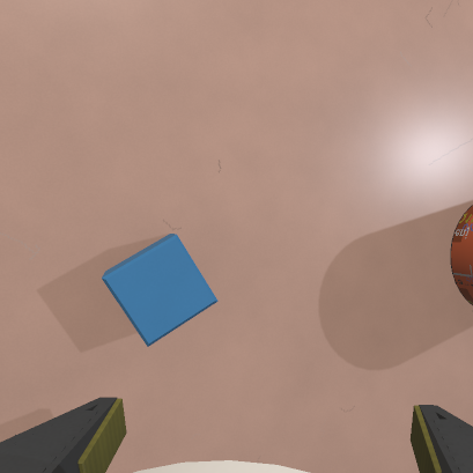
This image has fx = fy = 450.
[INFO] tool tip to the cube along axis: 6.6 centimetres
[INFO] delta to the surface at (67, 97) (gripper frame): 9.7 centimetres left, 8.2 centimetres up and 10.7 centimetres forward
[INFO] the cube left or right of hand: left
[INFO] the surface at (407, 160) lateral side vs the fingertips: right
